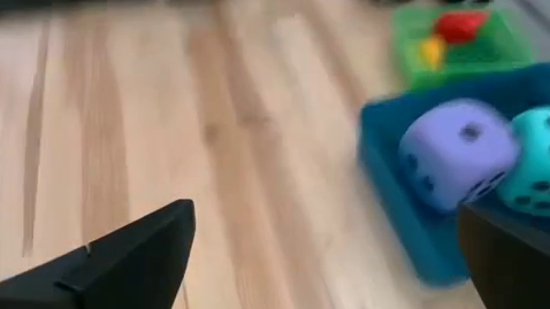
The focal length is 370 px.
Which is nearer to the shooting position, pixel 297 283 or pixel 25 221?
pixel 297 283

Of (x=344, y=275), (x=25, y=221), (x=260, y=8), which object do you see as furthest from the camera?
(x=260, y=8)

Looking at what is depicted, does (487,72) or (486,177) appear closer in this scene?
(486,177)

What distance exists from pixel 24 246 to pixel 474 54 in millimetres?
556

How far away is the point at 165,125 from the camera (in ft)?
1.465

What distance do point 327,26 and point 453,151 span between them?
11.96 inches

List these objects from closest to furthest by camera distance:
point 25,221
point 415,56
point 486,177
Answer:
point 486,177
point 25,221
point 415,56

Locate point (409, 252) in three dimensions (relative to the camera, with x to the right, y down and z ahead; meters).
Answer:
(0.125, 0.091, 0.342)

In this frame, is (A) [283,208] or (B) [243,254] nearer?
(B) [243,254]

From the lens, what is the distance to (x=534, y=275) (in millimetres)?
75

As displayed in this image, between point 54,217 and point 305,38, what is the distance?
0.381 m

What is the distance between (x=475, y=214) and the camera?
9.6 centimetres

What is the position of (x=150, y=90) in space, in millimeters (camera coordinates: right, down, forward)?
(-157, -81, 477)

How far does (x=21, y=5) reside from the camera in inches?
21.68

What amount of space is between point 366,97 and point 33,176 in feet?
1.284

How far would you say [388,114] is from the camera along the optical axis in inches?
15.02

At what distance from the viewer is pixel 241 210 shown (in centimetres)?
38.4

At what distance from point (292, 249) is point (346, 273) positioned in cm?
5.6

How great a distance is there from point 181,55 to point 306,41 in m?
0.175

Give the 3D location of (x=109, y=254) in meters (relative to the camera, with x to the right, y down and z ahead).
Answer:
(-0.031, 0.019, 0.072)

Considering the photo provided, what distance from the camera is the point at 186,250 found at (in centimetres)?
10.2

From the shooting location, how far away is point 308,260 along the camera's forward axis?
0.354m

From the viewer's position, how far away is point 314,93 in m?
0.474
